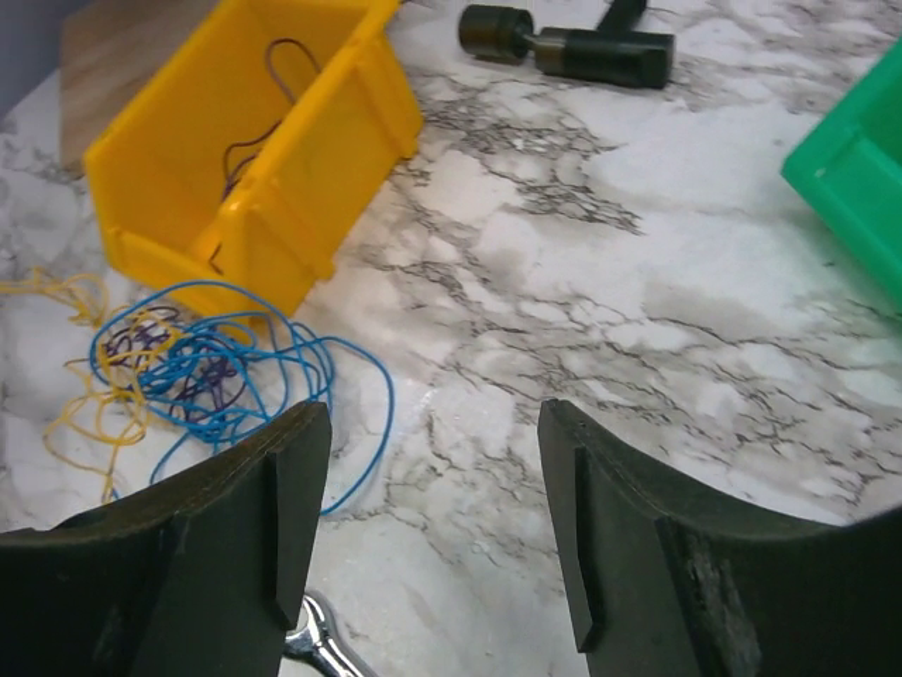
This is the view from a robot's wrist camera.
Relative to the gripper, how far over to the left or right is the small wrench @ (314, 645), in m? It's 0.050 m to the left.
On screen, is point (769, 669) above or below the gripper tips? Point (769, 669) appears below the gripper tips in the photo.
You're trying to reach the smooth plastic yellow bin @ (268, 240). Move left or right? I'm going with left.
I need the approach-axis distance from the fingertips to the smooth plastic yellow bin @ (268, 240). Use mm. About 122 mm along the axis.
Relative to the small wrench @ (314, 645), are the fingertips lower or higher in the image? In the image, the fingertips appear higher than the small wrench @ (314, 645).
